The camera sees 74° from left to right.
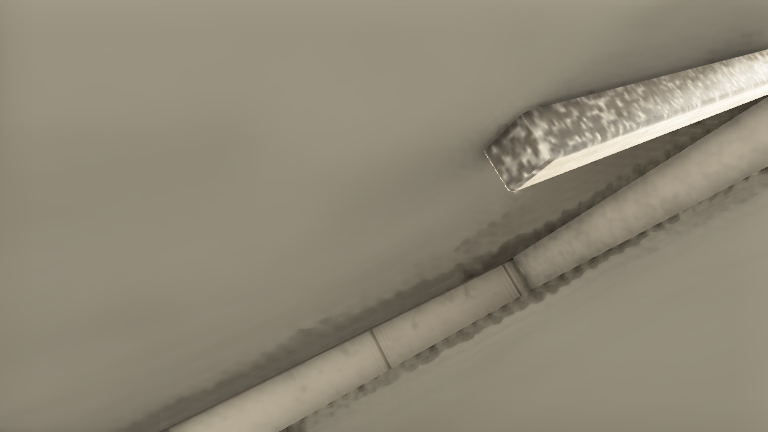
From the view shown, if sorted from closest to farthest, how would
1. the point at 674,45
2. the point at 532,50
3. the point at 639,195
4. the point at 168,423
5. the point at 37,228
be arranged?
the point at 37,228 → the point at 532,50 → the point at 674,45 → the point at 168,423 → the point at 639,195

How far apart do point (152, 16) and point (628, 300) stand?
0.171m

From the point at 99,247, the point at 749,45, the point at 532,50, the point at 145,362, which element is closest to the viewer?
the point at 99,247

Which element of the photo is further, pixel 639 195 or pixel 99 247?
pixel 639 195

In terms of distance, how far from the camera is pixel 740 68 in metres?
0.415

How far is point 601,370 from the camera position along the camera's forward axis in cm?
10.4

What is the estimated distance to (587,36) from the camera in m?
0.220

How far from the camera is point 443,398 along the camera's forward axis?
0.191m

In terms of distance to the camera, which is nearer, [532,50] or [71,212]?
[71,212]

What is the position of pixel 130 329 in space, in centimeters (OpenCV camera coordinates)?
(-13.6, 6.1, 27.6)

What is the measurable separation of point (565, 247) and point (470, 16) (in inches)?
47.22

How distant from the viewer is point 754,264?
0.126 m

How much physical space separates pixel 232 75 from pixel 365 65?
0.043 meters

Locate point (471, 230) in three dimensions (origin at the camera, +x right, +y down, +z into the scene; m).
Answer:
(0.097, 0.016, 0.567)

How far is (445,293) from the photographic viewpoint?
1285 mm

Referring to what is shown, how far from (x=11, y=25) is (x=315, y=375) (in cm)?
104.2

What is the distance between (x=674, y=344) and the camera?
9.4 centimetres

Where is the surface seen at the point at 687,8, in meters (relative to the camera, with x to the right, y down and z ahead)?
(0.148, -0.101, 0.251)

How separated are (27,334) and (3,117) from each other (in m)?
0.146

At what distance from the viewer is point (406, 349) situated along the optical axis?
1172 mm

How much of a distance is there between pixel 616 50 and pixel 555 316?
13.9cm

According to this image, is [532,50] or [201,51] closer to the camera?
[201,51]

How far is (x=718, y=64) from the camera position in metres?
0.401
